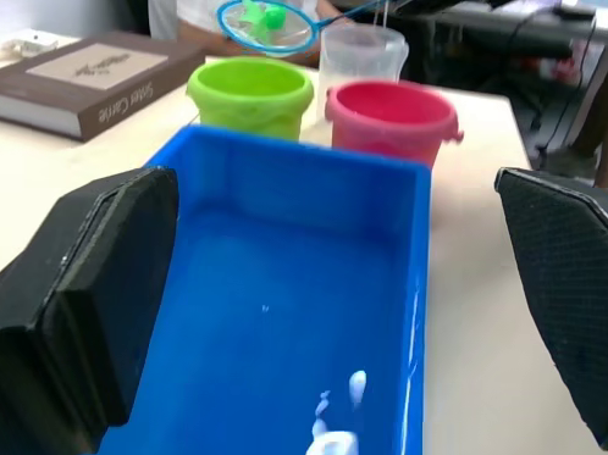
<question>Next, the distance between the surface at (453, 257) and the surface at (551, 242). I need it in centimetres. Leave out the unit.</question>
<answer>30</answer>
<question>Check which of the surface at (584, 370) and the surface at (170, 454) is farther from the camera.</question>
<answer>surface at (170, 454)</answer>
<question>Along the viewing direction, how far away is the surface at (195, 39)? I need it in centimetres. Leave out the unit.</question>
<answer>84</answer>
